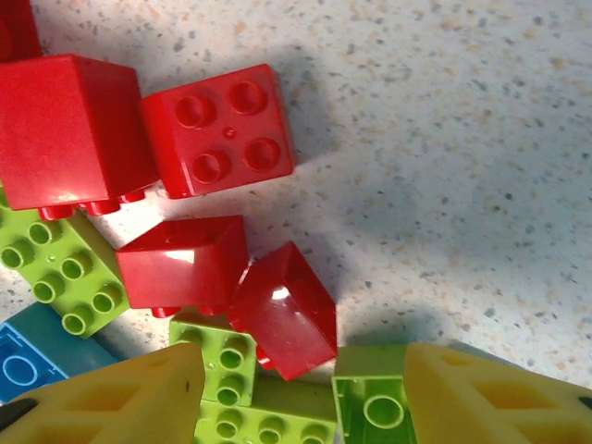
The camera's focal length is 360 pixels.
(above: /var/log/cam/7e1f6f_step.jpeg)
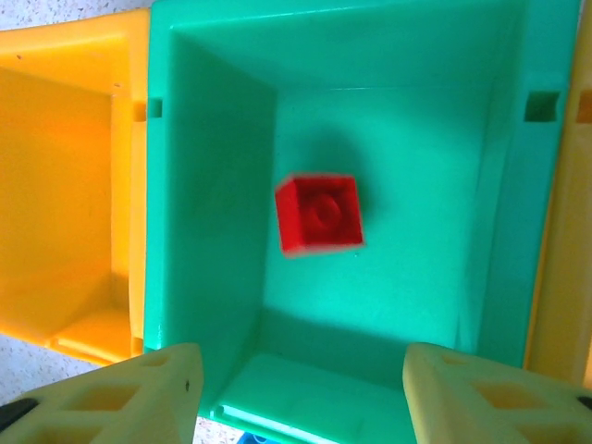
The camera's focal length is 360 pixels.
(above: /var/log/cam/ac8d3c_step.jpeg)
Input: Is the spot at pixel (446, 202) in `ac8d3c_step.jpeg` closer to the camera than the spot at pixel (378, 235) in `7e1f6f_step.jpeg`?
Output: no
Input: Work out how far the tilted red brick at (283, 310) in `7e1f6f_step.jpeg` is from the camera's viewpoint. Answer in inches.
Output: 4.2
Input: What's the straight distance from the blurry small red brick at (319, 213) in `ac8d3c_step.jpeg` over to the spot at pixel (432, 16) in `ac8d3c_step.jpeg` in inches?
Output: 2.9
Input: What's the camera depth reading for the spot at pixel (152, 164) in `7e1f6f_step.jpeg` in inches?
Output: 4.7
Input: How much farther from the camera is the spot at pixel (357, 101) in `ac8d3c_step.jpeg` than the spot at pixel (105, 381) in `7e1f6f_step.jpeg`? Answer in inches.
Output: 3.9
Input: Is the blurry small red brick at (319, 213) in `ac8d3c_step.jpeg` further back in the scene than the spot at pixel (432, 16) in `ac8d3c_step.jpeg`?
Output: yes
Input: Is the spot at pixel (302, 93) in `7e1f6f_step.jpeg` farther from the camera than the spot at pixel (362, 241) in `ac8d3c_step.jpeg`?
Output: no
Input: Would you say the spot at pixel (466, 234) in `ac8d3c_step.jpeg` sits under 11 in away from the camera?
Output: yes
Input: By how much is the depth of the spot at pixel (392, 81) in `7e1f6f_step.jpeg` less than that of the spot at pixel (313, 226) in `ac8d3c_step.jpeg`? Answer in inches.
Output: 1.1
